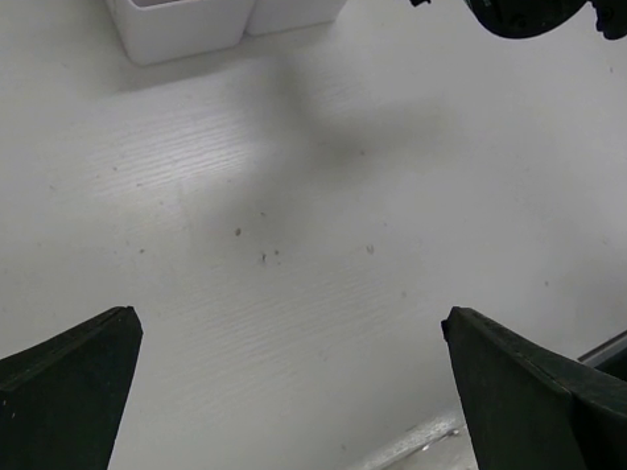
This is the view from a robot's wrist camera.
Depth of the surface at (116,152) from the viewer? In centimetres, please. 37.5
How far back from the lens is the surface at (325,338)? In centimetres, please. 39.3
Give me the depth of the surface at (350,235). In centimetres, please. 42.0
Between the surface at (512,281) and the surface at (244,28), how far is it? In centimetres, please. 31.3
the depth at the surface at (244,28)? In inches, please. 16.2
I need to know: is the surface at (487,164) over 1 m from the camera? nope
